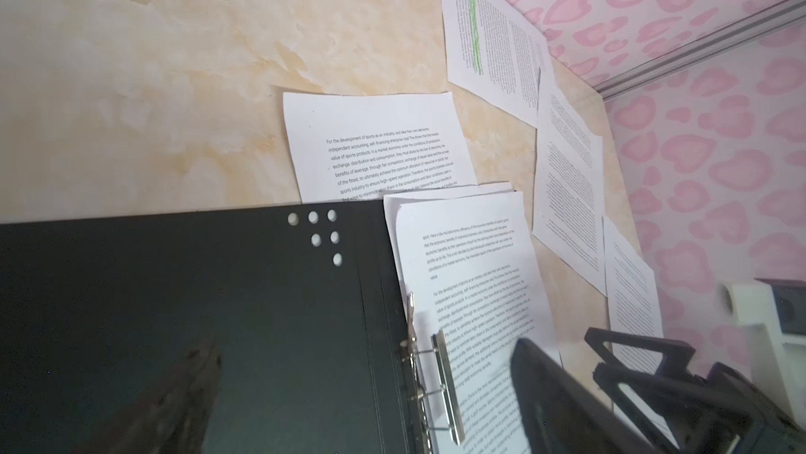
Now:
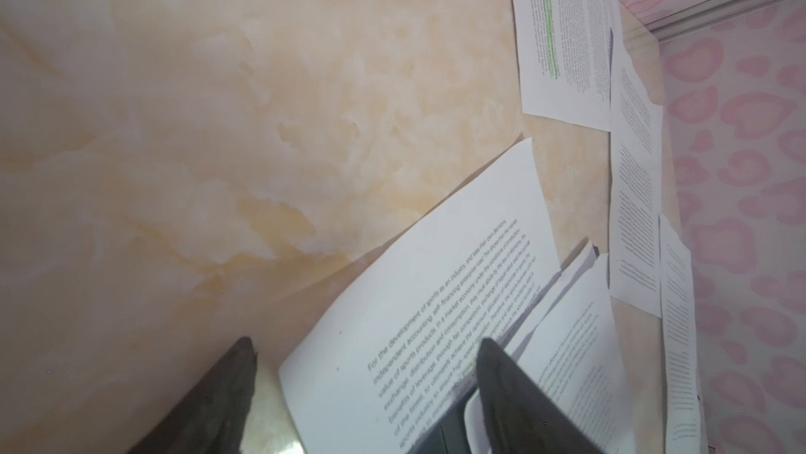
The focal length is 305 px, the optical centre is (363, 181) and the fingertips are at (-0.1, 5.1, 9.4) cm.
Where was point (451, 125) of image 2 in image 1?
[391, 63]
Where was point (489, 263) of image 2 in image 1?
[413, 144]
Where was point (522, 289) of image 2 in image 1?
[440, 173]
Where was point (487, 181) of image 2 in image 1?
[415, 101]
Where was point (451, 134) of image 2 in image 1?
[391, 67]
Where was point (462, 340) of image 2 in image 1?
[388, 170]
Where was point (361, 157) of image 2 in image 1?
[335, 52]
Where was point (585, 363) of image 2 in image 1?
[498, 256]
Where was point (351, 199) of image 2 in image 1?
[327, 67]
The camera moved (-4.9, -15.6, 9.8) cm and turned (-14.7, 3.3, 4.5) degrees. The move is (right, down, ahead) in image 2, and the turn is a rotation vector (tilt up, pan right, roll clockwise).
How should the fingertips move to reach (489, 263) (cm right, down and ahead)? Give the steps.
Same point in image 1: (413, 144)
Lens distortion: small
Corrected for the turn = (413, 144) rotated by (14.7, -3.3, -4.5) degrees = (391, 57)
Disparity in y = 57 - 263 = -206 px
Pixels from centre = 57 - 181 = -124 px
Depth = (focal length * move down - pixels from centre * move ahead) / disparity = (305 * (-15.6) - (-124) * 9.8) / (-206) = (-4758 - (-1215.2)) / (-206) = -3542.8 / (-206) = 17.2 cm
Right of the camera ~ 7.1 cm
Down from the camera ~ 4.4 cm
From the fingertips = (right, down, depth) - fingertips = (7.1, 4.4, 17.2) - (-0.1, 5.1, 9.4) = (7.2, -0.7, 7.8) cm
If I closed now, would that point be between the fingertips? no
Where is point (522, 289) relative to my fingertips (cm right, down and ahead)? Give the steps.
Same point in image 1: (440, 173)
Lens distortion: small
Corrected for the turn = (440, 173) rotated by (14.7, -3.3, -4.5) degrees = (420, 87)
Disparity in y = 87 - 289 = -202 px
Pixels from centre = 87 - 181 = -94 px
Depth = (focal length * move down - pixels from centre * move ahead) / disparity = (305 * (-15.6) - (-94) * 9.8) / (-202) = (-4758 - (-921.2)) / (-202) = -3836.8 / (-202) = 19.0 cm
Right of the camera ~ 10.0 cm
Down from the camera ~ 6.3 cm
From the fingertips = (right, down, depth) - fingertips = (10.0, 6.3, 19.0) - (-0.1, 5.1, 9.4) = (10.1, 1.2, 9.6) cm
If I closed now, would that point be between the fingertips? no
